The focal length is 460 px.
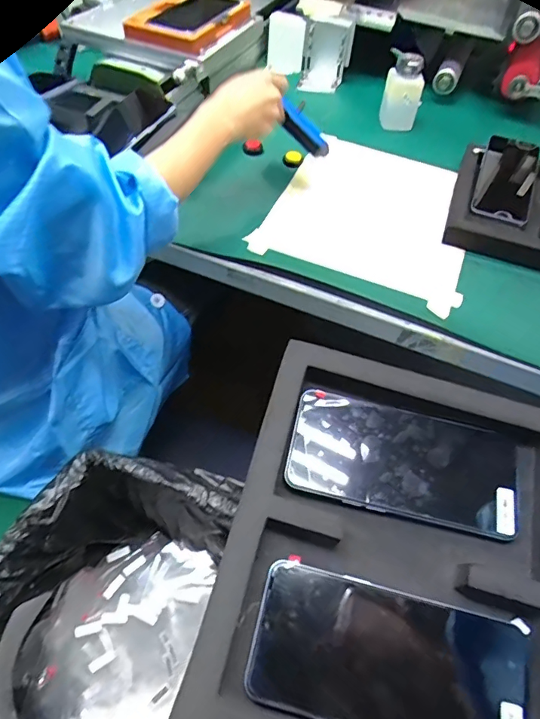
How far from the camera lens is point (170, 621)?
0.606m

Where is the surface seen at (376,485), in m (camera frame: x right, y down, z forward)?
(0.075, 0.088, 0.325)

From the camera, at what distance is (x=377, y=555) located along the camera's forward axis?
0.315 metres

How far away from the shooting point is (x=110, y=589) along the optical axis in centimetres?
61.4

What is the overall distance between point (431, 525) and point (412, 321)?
0.278 metres

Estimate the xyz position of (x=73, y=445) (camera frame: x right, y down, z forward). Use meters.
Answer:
(-0.242, 0.106, 0.572)

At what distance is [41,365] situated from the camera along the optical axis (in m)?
0.538

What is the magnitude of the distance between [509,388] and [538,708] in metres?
0.347

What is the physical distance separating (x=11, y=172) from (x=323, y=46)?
814mm

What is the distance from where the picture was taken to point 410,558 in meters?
0.314

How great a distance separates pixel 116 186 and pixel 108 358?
0.274 metres

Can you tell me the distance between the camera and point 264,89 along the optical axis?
0.559 metres

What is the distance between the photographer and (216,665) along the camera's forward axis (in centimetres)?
26.1

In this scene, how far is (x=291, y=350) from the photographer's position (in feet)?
1.183

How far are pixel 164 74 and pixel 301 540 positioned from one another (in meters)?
0.688

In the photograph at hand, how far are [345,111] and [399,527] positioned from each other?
845 millimetres

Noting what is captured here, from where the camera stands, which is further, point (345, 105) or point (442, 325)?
point (345, 105)

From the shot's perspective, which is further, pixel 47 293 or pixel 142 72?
pixel 142 72

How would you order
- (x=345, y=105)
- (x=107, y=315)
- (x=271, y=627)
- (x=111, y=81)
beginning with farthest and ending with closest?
1. (x=345, y=105)
2. (x=111, y=81)
3. (x=107, y=315)
4. (x=271, y=627)

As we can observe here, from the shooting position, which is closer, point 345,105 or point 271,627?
point 271,627

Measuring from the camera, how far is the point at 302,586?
0.963 ft

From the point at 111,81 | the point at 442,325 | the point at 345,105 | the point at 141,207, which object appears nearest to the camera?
the point at 141,207

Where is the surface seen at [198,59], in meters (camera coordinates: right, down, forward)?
(-0.103, -0.434, 0.672)
